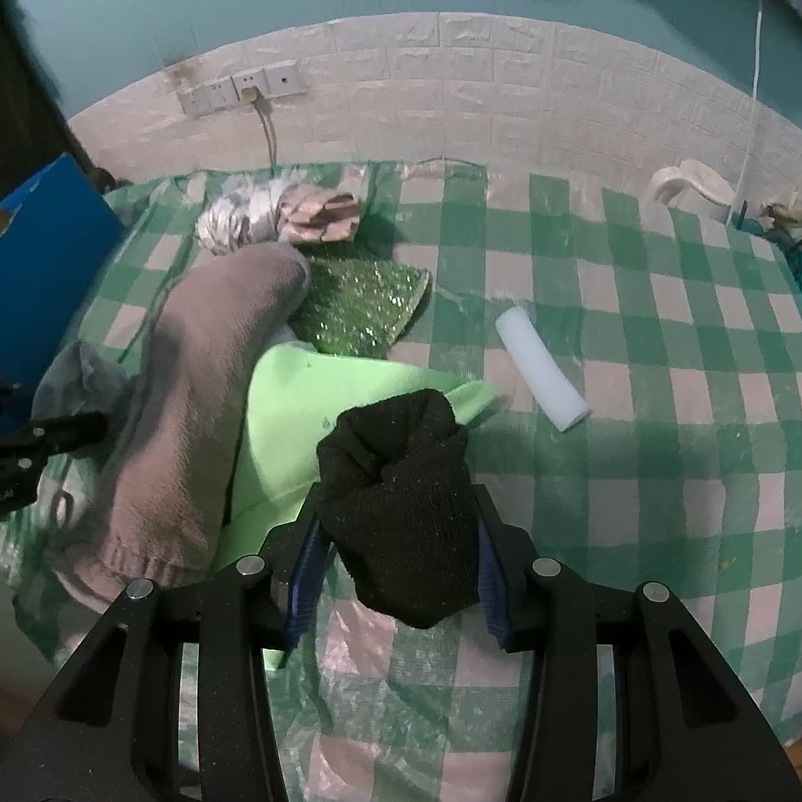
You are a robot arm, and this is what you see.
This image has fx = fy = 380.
<question>0.032 metres: is the black cloth at (398, 502) wider than that? Answer in JSON.</question>
<answer>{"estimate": true}</answer>
<question>Does the black cloth at (398, 502) or the light green cloth at (298, 391) sit farther from the camera? Answer in JSON.</question>
<answer>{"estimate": "light green cloth"}</answer>
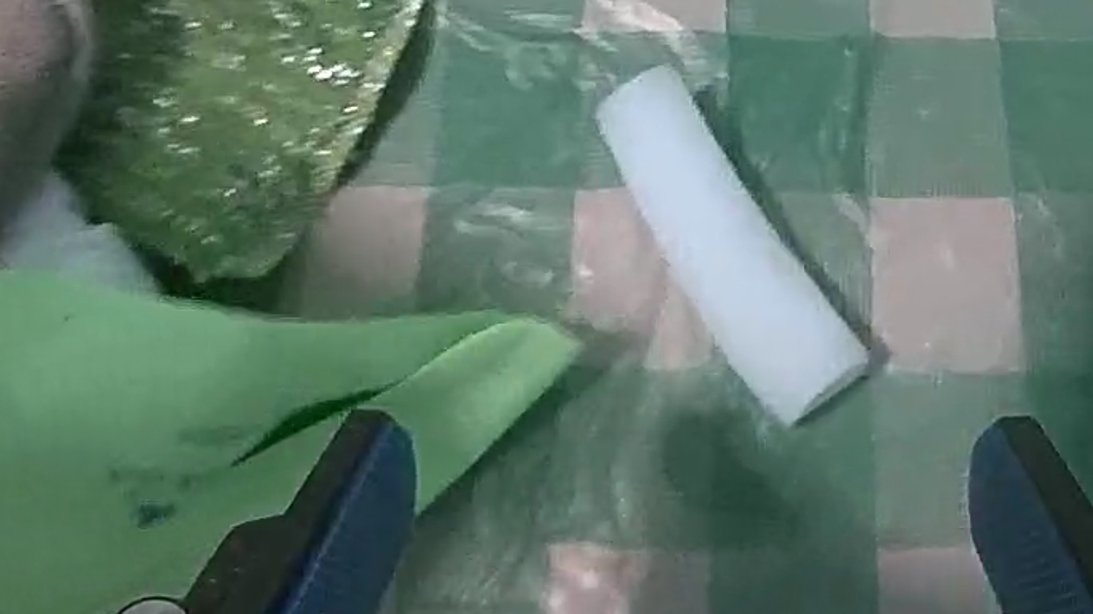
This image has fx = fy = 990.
<question>0.032 metres: is the white foam roll wider than that? Answer in JSON.</question>
<answer>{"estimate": false}</answer>
<question>Does the light green cloth at (110, 420) or the white foam roll sit farther from the camera? Answer in JSON.</question>
<answer>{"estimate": "white foam roll"}</answer>
